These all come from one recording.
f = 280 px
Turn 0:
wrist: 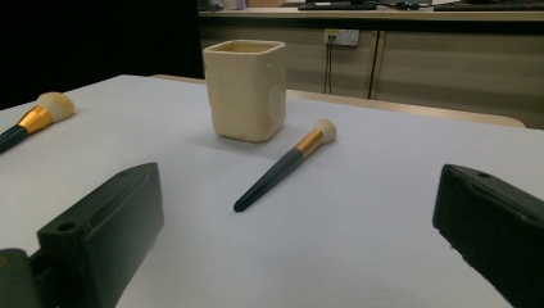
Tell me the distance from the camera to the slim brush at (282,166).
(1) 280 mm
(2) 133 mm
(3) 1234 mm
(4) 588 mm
(1)
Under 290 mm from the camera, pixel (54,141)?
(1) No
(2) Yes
(1)
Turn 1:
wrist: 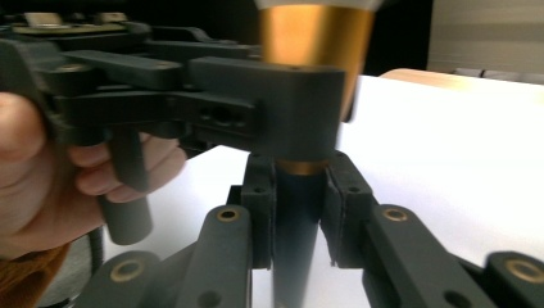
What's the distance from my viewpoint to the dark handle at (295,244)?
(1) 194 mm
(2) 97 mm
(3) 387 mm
(2)
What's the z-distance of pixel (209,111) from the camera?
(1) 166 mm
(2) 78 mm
(2)
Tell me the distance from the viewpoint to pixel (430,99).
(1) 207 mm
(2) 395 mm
(2)
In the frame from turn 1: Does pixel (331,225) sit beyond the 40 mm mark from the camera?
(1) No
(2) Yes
(2)
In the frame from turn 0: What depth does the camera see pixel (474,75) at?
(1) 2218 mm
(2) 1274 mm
(2)
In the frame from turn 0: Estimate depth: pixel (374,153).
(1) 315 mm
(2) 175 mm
(1)
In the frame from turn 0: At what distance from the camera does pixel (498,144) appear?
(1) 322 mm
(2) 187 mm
(1)
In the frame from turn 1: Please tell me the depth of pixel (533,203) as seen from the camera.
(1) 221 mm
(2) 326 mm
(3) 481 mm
(1)
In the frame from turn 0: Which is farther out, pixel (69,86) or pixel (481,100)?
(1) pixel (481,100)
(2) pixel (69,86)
(1)
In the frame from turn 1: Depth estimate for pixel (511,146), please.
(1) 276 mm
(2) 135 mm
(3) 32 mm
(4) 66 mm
(1)
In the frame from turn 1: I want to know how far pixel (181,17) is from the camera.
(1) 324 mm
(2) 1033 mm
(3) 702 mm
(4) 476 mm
(2)
